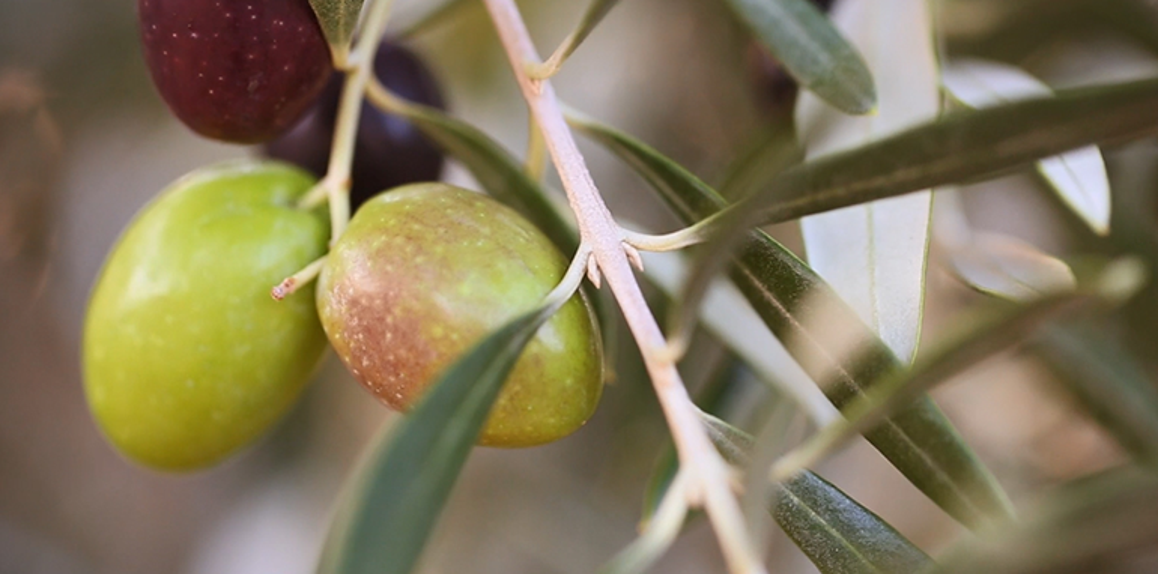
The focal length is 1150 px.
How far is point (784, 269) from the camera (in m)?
0.07
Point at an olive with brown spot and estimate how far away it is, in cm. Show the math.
Position in the image: (453, 304)
Opposite edges: (342, 235), (597, 400)
Apparent size = sqrt((597 - 342)^2 + (400 - 235)^2) = 304 px
Real size ≈ 1.8 cm
Distance from the camera = focal length * real size / apparent size = 1150 * 1.8 / 304 = 6.8 cm
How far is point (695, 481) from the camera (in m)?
0.07
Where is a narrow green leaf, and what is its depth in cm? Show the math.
Position in the image: (817, 350)
Opposite edges: (573, 116), (997, 516)
Apparent size = sqrt((997 - 573)^2 + (516 - 116)^2) = 583 px
Real size ≈ 3.6 cm
Distance from the camera = focal length * real size / apparent size = 1150 * 3.6 / 583 = 7.1 cm
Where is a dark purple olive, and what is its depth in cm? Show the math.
Position in the image: (375, 131)
Opposite edges: (271, 157), (441, 95)
Apparent size = sqrt((441 - 271)^2 + (157 - 95)^2) = 181 px
Real size ≈ 1.6 cm
Distance from the camera = focal length * real size / apparent size = 1150 * 1.6 / 181 = 10.2 cm
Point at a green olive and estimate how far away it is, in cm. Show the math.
Position in the image: (203, 316)
Opposite edges: (146, 463), (266, 163)
Apparent size = sqrt((266 - 146)^2 + (463 - 163)^2) = 323 px
Real size ≈ 2.3 cm
Distance from the camera = focal length * real size / apparent size = 1150 * 2.3 / 323 = 8.2 cm
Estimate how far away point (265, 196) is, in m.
0.08
